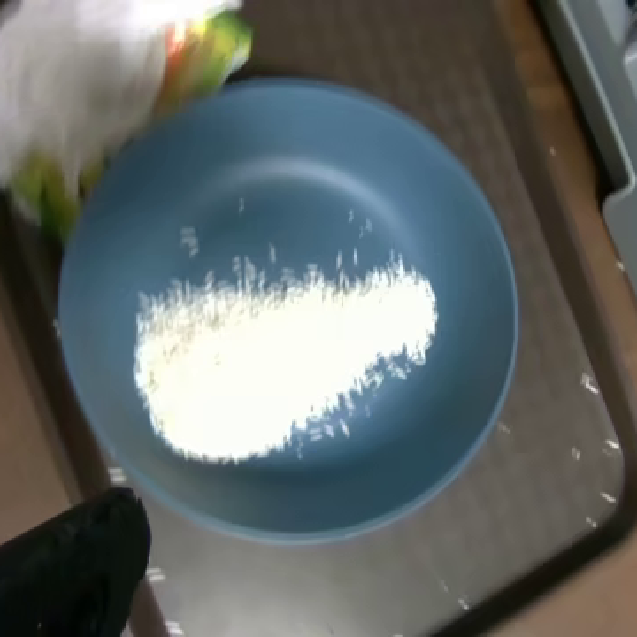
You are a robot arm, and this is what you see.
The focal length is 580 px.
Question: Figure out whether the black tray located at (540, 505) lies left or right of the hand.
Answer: right

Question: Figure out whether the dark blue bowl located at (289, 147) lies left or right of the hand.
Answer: left

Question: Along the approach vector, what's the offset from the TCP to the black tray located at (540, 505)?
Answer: 18.7 cm

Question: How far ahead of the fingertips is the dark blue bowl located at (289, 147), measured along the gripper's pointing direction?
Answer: 22.0 cm

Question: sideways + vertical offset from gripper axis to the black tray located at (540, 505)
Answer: right 8.1 cm, down 17.6 cm

